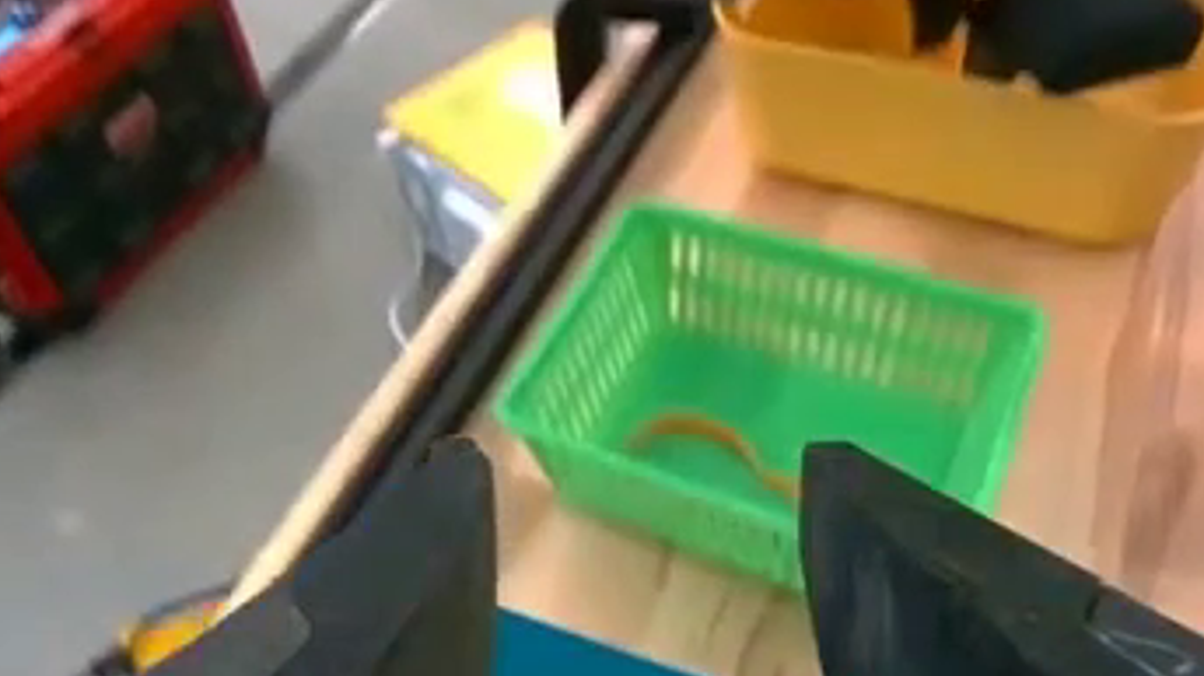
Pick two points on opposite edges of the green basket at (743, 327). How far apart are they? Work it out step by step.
Actual size: about 11.6 cm
Edges: (718, 563), (808, 243)
Size in pixels = sqrt((808 - 718)^2 + (563 - 243)^2) = 332 px
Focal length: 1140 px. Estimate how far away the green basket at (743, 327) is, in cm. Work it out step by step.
Depth = focal length * actual size / size in pixels = 1140 * 11.6 / 332 = 39.8 cm
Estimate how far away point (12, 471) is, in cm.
149.5
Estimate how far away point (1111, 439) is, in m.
0.40
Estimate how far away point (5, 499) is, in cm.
146.6
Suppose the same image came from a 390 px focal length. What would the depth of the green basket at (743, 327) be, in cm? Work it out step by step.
Depth = focal length * actual size / size in pixels = 390 * 11.6 / 332 = 13.6 cm
